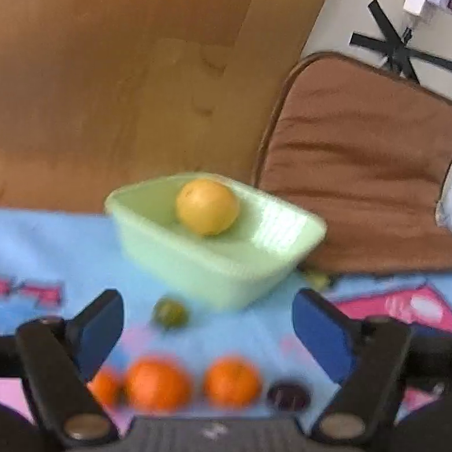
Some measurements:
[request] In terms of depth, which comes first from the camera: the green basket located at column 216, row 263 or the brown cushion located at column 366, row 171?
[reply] The green basket is closer.
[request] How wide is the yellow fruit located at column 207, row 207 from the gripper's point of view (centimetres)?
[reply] 6.7 cm or so.
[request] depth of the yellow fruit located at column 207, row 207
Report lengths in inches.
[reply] Somewhere near 17.1 in.
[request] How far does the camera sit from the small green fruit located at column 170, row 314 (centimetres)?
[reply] It's about 30.9 cm away.
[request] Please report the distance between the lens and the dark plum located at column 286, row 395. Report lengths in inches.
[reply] It's about 10.1 in away.
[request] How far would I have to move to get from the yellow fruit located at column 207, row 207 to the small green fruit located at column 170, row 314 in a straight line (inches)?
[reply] My estimate is 5.9 in.
